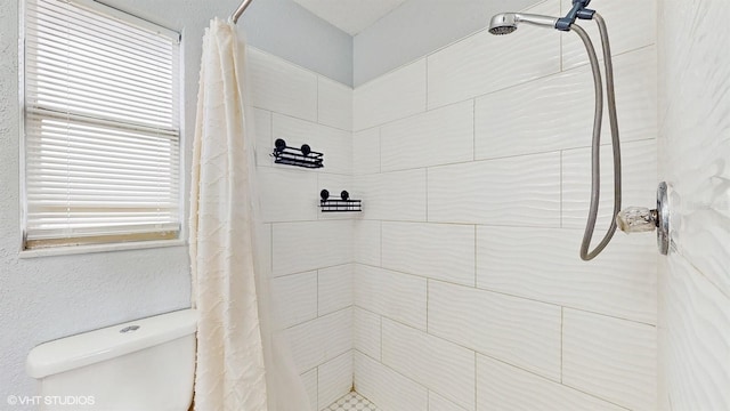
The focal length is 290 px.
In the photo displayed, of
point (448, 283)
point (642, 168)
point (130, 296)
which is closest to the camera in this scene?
point (642, 168)

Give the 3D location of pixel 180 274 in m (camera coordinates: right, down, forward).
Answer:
(-0.71, 0.27, 1.13)

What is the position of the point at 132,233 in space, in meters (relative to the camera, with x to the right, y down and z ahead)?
(-0.84, 0.10, 1.05)

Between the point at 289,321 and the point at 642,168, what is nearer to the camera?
the point at 642,168

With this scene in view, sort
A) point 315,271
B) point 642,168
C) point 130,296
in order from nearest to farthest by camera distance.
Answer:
point 642,168
point 130,296
point 315,271

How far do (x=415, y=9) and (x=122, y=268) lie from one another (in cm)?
165

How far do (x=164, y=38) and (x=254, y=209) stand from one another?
0.78 meters

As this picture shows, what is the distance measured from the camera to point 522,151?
1.06 metres

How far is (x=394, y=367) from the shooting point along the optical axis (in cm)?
151

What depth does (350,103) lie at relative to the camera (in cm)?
173

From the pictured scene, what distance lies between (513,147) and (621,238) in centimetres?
43

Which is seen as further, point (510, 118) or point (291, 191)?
point (291, 191)

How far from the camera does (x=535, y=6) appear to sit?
3.43 ft

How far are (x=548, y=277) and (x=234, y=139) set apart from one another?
3.80 feet

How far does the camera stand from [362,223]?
168cm

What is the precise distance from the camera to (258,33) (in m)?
1.37

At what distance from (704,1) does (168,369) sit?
4.56 feet

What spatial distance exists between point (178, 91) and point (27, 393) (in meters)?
1.08

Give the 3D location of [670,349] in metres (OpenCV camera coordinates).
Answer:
(0.51, 0.24, 0.49)

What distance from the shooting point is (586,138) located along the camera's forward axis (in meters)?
0.93

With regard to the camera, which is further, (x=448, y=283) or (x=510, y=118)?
(x=448, y=283)

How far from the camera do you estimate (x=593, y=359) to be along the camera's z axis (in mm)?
925

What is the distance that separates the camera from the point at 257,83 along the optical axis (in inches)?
53.4
